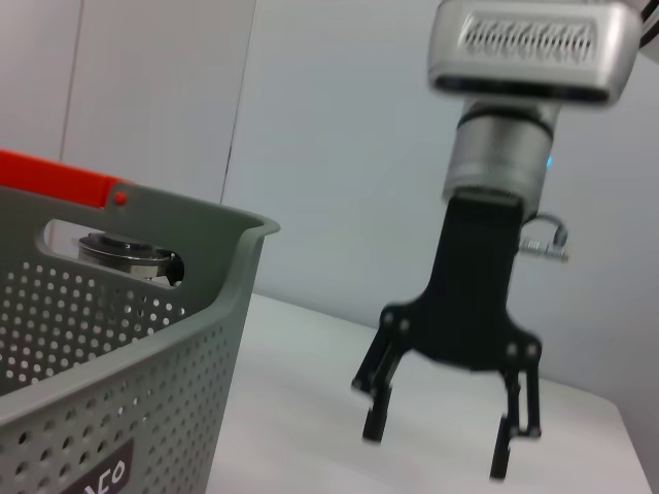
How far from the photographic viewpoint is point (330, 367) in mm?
714

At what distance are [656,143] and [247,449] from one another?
635mm

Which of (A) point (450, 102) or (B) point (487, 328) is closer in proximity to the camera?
(B) point (487, 328)

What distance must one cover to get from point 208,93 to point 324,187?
22.9cm

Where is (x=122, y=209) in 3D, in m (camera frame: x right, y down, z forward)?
(-0.135, -0.028, 0.424)

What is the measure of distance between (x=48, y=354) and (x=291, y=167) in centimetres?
55.2

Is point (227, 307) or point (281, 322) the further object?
point (281, 322)

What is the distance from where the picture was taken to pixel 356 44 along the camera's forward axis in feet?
2.924

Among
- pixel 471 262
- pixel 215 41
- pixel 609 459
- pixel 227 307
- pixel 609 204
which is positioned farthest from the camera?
pixel 215 41

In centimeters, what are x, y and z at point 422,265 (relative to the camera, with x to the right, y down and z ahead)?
(14.3, 1.9, 89.5)

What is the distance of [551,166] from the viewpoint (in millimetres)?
834

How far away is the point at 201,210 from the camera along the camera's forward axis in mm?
406

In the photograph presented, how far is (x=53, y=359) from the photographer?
445 mm

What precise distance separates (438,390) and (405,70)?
44.1cm

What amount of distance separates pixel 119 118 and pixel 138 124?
2.8cm

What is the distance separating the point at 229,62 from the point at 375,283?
0.394 m

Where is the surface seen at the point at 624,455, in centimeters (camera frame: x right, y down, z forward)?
(31.1, 21.1, 65.3)

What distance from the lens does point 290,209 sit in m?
0.944

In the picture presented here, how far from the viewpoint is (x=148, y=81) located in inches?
38.23

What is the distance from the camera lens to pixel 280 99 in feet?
3.057

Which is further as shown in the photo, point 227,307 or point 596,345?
point 596,345

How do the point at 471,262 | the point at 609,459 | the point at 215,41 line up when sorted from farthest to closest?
the point at 215,41
the point at 609,459
the point at 471,262

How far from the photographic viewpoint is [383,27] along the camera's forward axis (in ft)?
2.880
